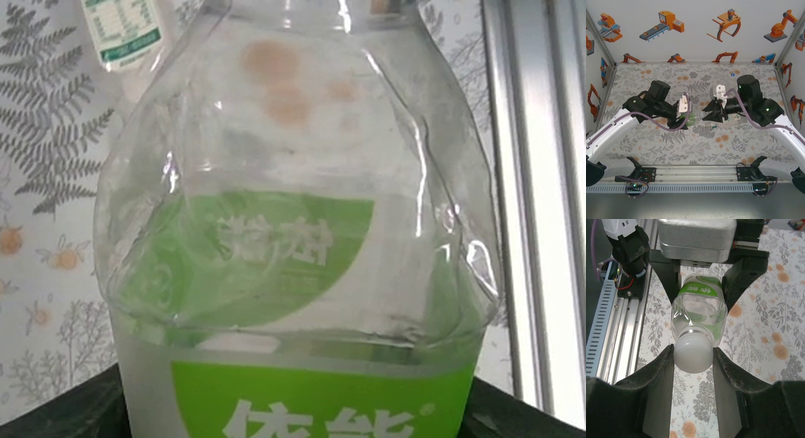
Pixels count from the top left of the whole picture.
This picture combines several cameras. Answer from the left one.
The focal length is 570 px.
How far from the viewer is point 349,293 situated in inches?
2.94

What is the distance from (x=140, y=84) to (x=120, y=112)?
49 millimetres

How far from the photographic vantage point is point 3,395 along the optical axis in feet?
1.196

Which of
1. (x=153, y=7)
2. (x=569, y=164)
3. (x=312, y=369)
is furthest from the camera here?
(x=569, y=164)

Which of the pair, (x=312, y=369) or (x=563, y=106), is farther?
(x=563, y=106)

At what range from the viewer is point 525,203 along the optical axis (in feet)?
1.246

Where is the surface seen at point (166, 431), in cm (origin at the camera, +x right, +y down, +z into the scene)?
(-1.8, 3.1, 7.9)

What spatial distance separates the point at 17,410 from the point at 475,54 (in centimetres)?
39.0

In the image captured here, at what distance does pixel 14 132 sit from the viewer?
40.0cm

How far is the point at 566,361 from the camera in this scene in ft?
1.177

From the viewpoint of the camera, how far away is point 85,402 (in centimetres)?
9.2

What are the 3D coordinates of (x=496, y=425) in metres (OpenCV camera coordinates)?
(0.030, 0.030, 0.080)

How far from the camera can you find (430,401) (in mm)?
77

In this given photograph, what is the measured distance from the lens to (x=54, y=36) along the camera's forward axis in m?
0.413

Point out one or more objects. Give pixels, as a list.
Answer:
- clear bottle (293, 356)

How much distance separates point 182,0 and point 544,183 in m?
0.280

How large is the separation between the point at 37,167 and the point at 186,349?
364 millimetres

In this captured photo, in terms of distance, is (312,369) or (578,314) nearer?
(312,369)
